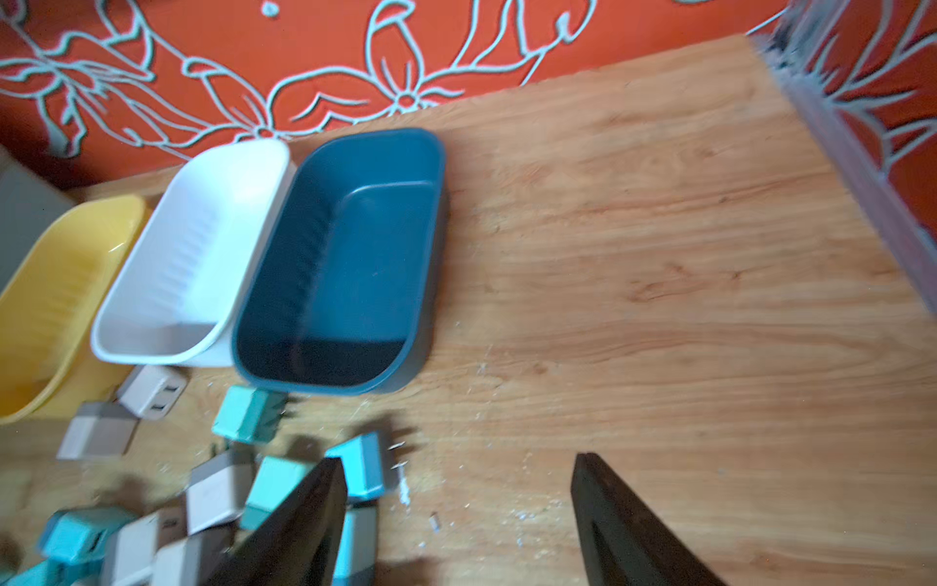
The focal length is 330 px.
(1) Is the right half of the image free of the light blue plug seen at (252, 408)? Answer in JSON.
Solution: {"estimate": "yes"}
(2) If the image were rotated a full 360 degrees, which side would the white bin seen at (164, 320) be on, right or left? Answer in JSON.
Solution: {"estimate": "left"}
